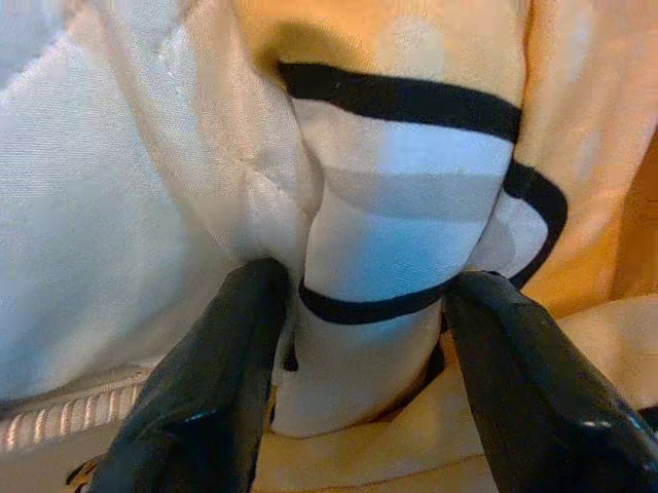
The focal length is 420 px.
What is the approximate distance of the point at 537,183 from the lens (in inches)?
3.45

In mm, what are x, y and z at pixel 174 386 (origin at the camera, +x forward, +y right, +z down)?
(62, -24, 21)

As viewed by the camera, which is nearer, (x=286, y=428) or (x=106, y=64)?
(x=106, y=64)

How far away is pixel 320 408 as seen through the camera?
0.366 feet

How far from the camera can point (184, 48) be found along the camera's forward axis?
0.247 ft

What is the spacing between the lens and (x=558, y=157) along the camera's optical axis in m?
0.089

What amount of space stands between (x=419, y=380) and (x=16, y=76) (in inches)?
4.26

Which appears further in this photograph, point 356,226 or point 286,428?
point 286,428

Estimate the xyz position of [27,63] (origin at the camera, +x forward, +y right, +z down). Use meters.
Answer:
(0.072, -0.053, -0.032)

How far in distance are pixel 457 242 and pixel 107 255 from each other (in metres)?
0.074

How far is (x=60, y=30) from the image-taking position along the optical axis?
72 millimetres

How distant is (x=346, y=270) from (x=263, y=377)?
0.085ft

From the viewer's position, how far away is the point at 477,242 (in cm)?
9.1

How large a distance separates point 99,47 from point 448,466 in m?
0.114

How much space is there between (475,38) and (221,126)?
4.8cm

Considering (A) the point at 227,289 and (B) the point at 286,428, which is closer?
(A) the point at 227,289

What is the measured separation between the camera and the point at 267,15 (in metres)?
0.065

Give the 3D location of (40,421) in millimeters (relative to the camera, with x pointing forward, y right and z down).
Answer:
(105, -75, 45)

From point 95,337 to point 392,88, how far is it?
8.8 centimetres

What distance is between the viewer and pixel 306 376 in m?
0.106

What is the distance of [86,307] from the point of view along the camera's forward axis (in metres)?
0.094
